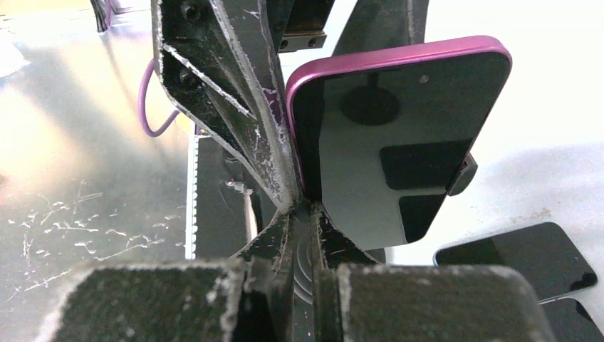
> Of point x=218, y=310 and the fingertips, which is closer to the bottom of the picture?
Point x=218, y=310 is closer to the bottom edge than the fingertips.
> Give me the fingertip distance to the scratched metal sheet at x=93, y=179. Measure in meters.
Distance is 0.362 m.
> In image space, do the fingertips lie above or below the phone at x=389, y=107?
The fingertips appear below the phone at x=389, y=107 in the photo.
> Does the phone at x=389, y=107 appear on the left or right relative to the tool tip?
From what I can see, right.
